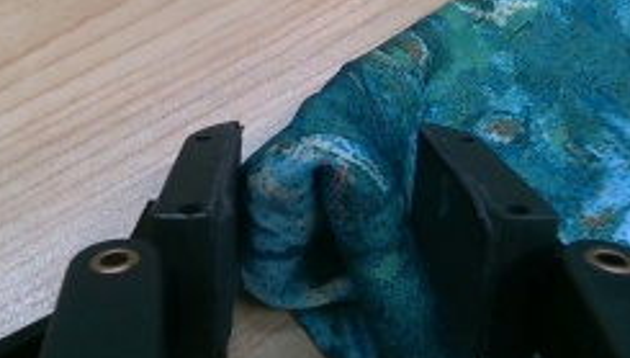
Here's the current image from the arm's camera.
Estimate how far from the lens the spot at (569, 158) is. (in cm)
12.3cm.

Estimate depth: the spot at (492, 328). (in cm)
7.6cm.

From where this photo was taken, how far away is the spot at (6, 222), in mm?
103mm.

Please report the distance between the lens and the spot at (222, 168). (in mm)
81mm.

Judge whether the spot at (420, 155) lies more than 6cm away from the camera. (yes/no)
Yes.

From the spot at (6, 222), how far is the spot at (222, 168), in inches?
2.0in.

